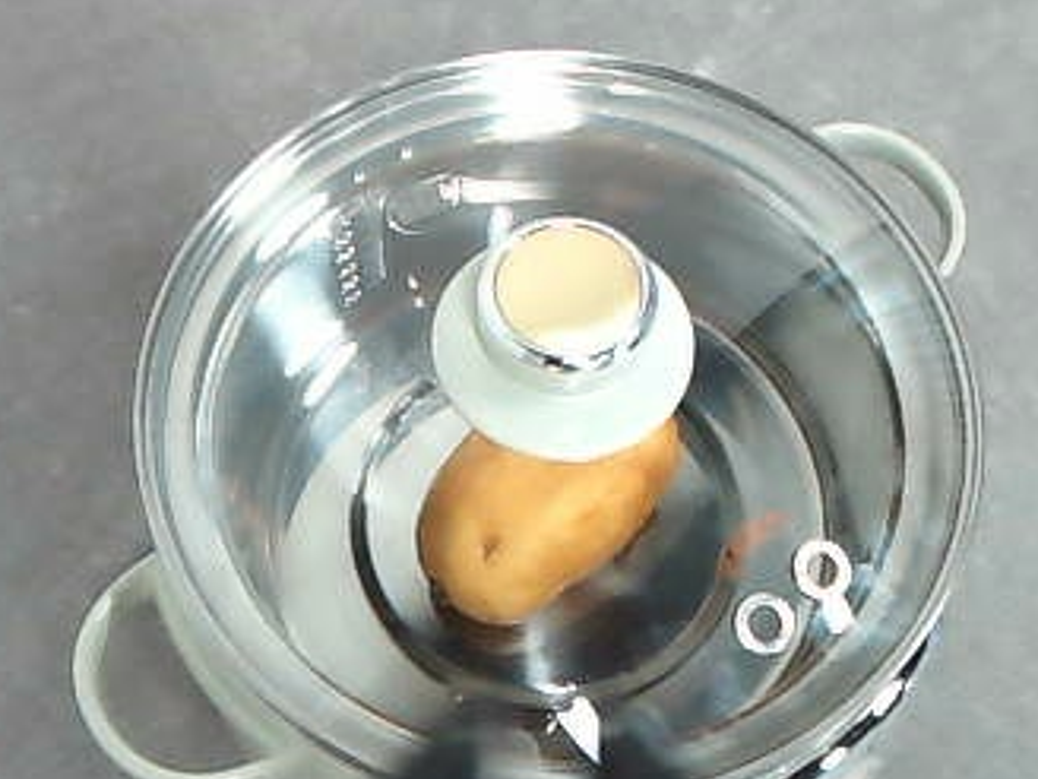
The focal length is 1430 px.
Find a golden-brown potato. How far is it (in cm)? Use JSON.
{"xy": [530, 530], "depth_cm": 42.5}
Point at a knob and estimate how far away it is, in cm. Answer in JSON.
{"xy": [568, 318], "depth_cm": 35.5}
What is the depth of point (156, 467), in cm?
39.9
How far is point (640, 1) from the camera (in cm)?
64.6
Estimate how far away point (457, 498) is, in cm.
43.1
